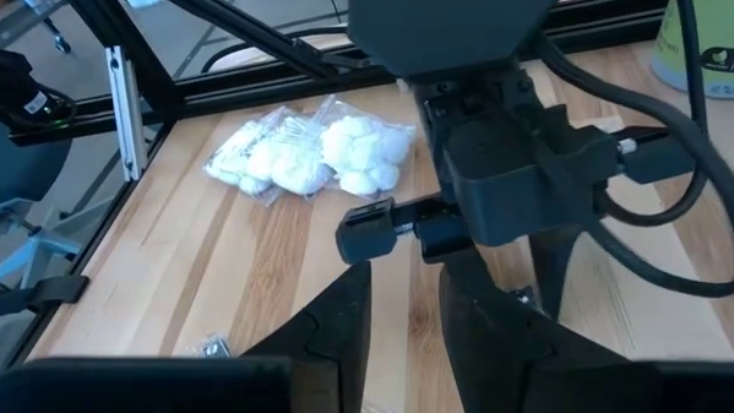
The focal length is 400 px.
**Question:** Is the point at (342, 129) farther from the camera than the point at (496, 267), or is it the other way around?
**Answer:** The point at (342, 129)

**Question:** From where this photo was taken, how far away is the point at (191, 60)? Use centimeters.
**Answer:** 276.7 centimetres

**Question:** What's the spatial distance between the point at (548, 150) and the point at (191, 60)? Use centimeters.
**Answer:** 308.3 centimetres

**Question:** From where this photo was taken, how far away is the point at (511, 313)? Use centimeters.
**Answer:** 7.4 centimetres

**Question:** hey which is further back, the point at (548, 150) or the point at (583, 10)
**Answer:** The point at (583, 10)

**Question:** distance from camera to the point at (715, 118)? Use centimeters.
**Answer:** 30.7 centimetres

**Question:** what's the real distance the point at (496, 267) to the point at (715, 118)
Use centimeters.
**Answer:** 21.5 centimetres

